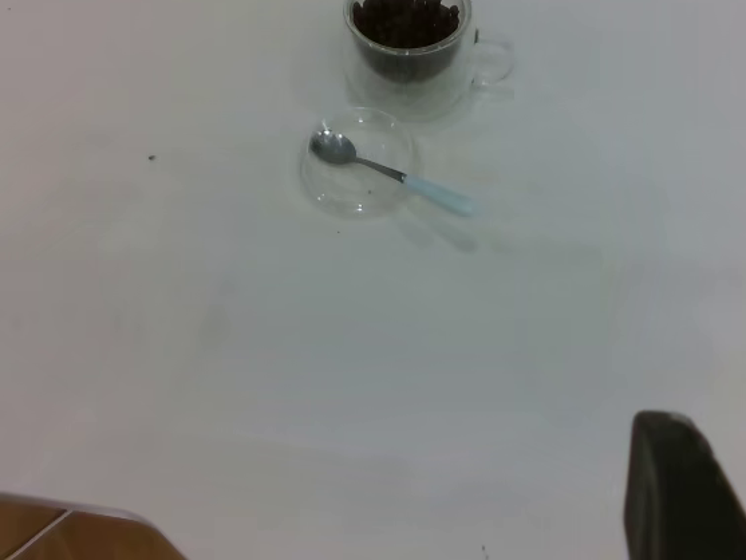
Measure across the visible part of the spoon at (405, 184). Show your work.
Physical size ≈ 12.8 cm
Endpoints: (311, 137), (469, 216)
Size in pixels = sqrt((469 - 311)^2 + (216 - 137)^2) = 177 px
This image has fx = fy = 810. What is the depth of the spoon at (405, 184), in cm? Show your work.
Distance = focal length * physical size / size in pixels = 810 * 12.8 / 177 = 58.6 cm
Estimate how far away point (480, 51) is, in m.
0.637
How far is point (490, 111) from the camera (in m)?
0.605
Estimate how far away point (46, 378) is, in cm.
48.9
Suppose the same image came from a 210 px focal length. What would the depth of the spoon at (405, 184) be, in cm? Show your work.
Distance = focal length * physical size / size in pixels = 210 * 12.8 / 177 = 15.2 cm
